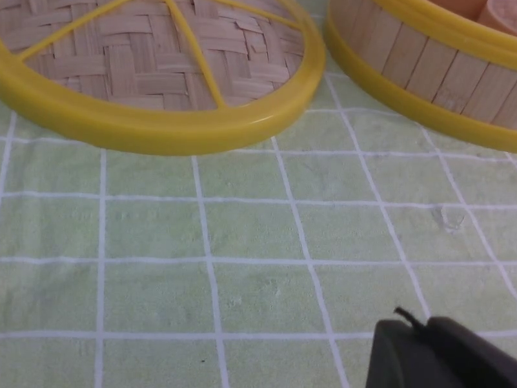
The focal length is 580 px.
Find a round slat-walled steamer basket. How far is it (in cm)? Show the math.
Location: (497, 89)
Edge pixels: (440, 131), (484, 27)
Apparent size = √((484 - 440)² + (131 - 27)²) = 113 px
Real size ≈ 6.5 cm
Depth = focal length · real size / apparent size = 580 · 6.5 / 113 = 33.4 cm
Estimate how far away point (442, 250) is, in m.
0.28
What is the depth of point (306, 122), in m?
0.34
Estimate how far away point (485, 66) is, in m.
0.32
